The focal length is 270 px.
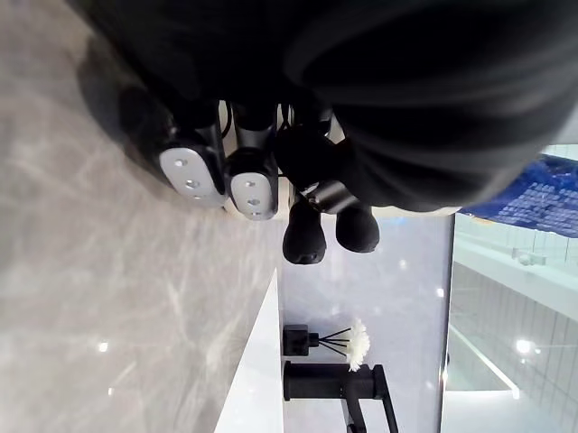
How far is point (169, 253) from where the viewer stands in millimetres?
100

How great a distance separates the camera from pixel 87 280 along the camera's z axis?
0.215 feet

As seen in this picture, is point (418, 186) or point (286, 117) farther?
point (286, 117)

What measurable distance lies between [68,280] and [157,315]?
0.123ft

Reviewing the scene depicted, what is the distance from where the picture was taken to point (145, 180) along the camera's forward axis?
86 millimetres

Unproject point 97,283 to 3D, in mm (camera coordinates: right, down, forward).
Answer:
(-51, 14, 68)

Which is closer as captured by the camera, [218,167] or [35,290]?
[35,290]

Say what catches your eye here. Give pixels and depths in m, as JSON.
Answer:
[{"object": "tube", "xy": [533, 193], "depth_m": 0.135}]

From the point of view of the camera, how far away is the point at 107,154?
2.80 inches

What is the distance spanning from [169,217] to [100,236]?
0.031m

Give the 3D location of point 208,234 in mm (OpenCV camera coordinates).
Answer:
(-45, 3, 134)

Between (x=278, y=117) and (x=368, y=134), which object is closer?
(x=368, y=134)

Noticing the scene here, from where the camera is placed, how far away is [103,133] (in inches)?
2.75

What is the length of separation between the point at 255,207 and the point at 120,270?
0.050 m

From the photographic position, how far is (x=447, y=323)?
500 millimetres

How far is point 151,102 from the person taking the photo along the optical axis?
9.0 cm

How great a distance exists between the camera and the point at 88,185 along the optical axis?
6.5cm

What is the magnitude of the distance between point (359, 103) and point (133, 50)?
0.061m
